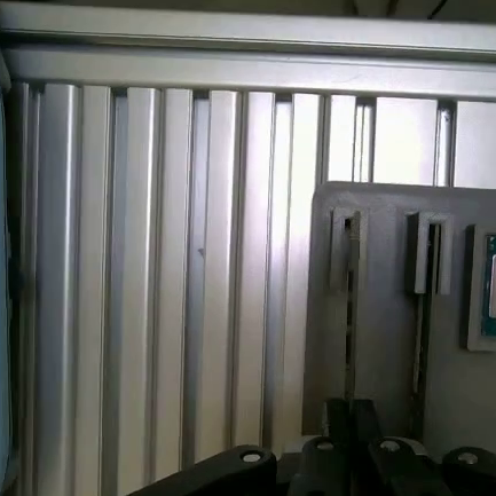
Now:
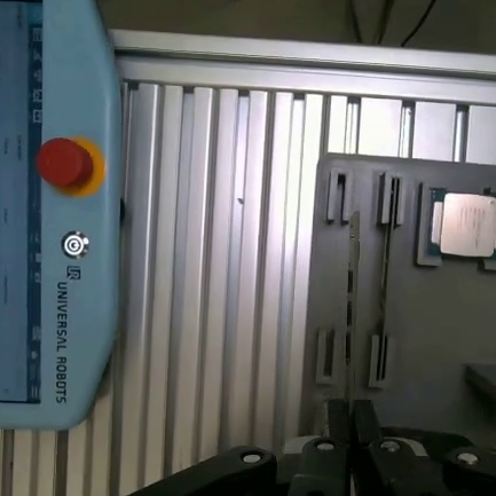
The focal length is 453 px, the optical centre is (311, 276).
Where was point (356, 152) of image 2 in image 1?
[371, 179]
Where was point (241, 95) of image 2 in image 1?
[197, 97]
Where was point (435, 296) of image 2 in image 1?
[494, 392]
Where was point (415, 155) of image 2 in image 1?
[458, 181]
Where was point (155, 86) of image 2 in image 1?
[69, 87]
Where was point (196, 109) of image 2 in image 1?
[131, 119]
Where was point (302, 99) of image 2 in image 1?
[289, 101]
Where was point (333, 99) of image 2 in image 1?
[335, 100]
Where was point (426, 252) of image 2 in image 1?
[481, 331]
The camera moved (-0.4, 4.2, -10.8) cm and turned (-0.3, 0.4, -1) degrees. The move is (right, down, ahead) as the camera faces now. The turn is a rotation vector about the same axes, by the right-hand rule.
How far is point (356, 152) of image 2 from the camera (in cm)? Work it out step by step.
Match in image 1: (371, 179)
Lens distortion: small
Corrected for the turn = (371, 179) rotated by (0.3, -0.4, 1) degrees = (370, 178)
Parallax in y = 178 − 152 = 26 px
Pixels from centre = 178 − 276 = -98 px
Depth = (focal length × move down − pixels from centre × move ahead) ÷ parallax = (453 × 4.2 − (-98) × (-10.8)) ÷ 26 = (1902.6 − 1058.4) ÷ 26 = 844.2 ÷ 26 = 32.5 cm
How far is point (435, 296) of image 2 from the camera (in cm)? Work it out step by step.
Match in image 1: (494, 392)
Lens distortion: small
Corrected for the turn = (494, 392) rotated by (0.3, -0.4, 1) degrees = (488, 392)
Parallax in y = 392 − 296 = 96 px
Pixels from centre = 392 − 276 = 116 px
Depth = (focal length × move down − pixels from centre × move ahead) ÷ parallax = (453 × 4.2 − 116 × (-10.8)) ÷ 96 = (1902.6 − (-1252.8)) ÷ 96 = 3155.4 ÷ 96 = 32.9 cm
